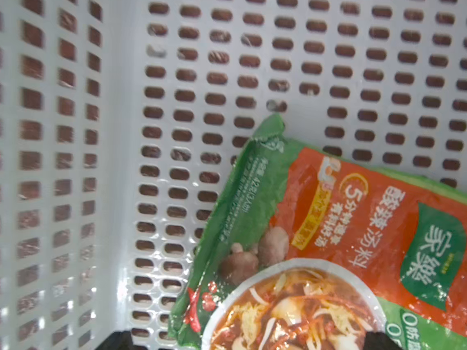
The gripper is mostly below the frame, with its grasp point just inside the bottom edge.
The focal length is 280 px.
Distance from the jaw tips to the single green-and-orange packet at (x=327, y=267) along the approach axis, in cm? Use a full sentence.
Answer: In the gripper's forward direction, the gap from the tips to the single green-and-orange packet at (x=327, y=267) measures 4.8 cm.
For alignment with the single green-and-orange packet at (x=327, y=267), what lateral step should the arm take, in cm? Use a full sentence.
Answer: For the fingers to line up with the single green-and-orange packet at (x=327, y=267), the hand should shift 4.1 cm to the right.
